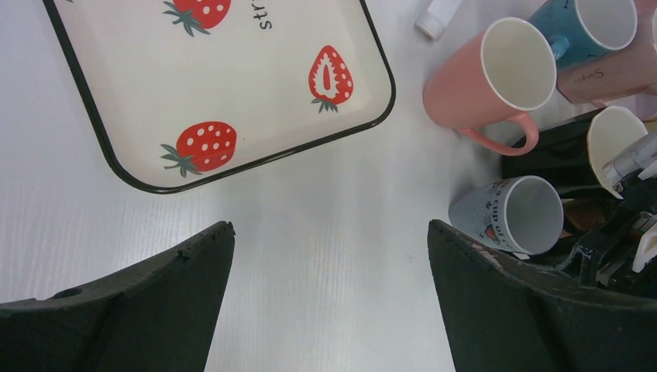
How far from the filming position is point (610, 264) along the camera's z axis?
0.708 feet

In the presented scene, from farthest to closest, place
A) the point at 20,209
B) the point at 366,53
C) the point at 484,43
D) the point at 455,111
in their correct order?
the point at 366,53 → the point at 455,111 → the point at 484,43 → the point at 20,209

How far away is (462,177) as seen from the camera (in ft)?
1.220

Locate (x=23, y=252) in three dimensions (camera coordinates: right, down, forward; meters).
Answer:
(-0.229, 0.048, 0.245)

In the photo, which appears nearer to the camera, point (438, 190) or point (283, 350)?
point (283, 350)

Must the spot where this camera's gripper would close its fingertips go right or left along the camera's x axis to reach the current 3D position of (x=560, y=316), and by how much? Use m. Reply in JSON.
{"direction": "right", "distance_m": 0.045}

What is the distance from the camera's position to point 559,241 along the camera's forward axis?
0.990 feet

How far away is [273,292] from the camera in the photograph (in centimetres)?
29.8

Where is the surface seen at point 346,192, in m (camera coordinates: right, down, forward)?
(0.012, 0.005, 0.328)

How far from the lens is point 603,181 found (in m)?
0.281

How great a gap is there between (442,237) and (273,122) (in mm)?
221

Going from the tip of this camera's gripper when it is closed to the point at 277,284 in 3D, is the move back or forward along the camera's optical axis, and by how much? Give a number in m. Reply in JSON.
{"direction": "forward", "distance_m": 0.151}

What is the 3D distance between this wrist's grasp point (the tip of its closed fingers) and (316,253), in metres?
0.170

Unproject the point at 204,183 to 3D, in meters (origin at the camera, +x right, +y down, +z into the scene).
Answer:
(-0.108, -0.003, 0.278)

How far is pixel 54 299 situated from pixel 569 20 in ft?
1.358

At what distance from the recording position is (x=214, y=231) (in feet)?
0.419

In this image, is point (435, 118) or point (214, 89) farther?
point (435, 118)

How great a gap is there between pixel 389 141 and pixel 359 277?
0.141 meters

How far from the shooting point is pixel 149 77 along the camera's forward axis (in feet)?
0.919

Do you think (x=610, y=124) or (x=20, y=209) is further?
(x=610, y=124)

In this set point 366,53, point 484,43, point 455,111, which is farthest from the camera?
point 366,53

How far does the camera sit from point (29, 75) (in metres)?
0.255

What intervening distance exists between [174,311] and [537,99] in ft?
1.035

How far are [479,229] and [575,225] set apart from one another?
117 millimetres

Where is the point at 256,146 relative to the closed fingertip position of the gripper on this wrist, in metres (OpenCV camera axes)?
(-0.068, -0.055, 0.153)

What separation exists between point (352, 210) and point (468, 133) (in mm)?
149

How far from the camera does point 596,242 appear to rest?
220 millimetres
